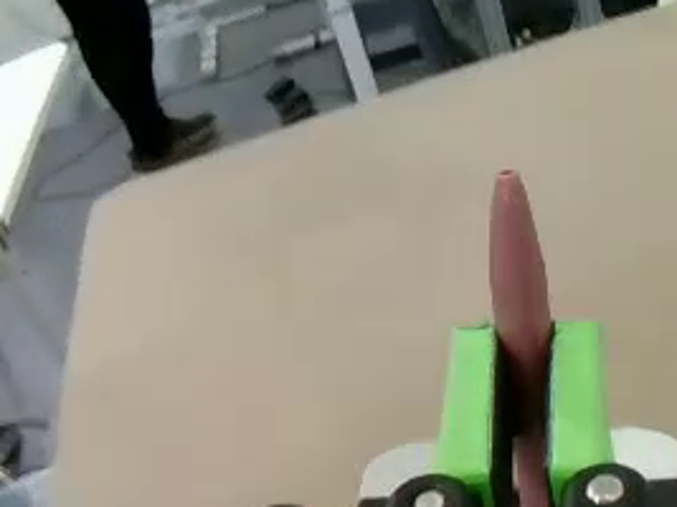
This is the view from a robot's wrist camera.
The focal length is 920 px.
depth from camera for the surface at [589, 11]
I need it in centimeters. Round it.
241 cm
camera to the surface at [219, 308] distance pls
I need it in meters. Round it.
0.63 m
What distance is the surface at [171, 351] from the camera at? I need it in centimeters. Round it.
61 cm
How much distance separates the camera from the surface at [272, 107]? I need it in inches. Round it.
123 in
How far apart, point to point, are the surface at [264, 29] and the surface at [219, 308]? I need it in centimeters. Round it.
331 cm
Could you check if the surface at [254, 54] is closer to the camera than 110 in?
nope
